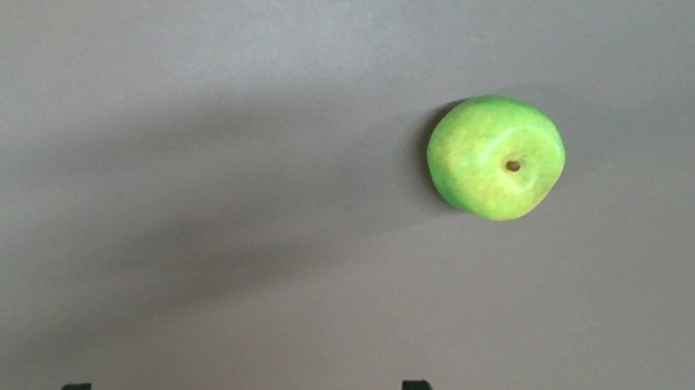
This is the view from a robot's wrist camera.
Determine whether the green apple is narrower than 0.2 m. Return a boolean. True
